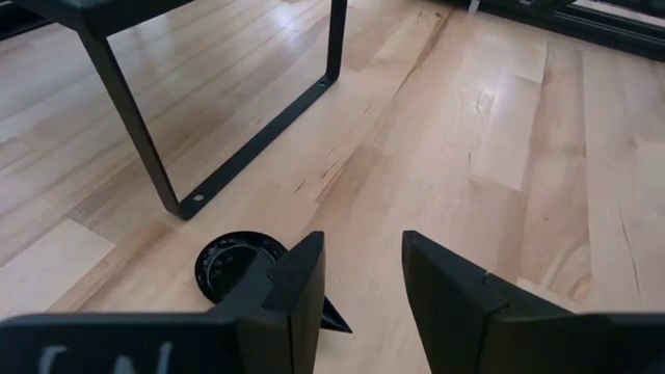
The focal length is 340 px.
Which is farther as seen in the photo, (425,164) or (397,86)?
(397,86)

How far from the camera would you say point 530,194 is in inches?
10.62

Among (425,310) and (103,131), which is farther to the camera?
(103,131)

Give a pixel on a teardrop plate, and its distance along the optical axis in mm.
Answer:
(231, 264), 196 mm

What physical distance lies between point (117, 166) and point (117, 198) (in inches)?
1.26

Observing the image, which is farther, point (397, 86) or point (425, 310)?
point (397, 86)

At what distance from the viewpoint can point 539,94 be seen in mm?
371

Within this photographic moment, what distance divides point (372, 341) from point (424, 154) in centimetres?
16.4

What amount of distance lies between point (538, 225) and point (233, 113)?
0.265 metres

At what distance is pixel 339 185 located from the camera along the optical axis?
0.257m

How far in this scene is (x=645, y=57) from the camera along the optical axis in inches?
18.12

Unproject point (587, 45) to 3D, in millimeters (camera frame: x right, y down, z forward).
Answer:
(357, -206, 470)

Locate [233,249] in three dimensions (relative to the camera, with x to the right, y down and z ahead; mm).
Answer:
(-61, 36, 203)

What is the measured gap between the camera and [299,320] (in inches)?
2.63

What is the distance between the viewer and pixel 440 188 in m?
0.264

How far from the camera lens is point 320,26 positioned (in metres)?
0.424

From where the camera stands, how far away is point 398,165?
0.276m

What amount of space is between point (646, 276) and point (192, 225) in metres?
0.312
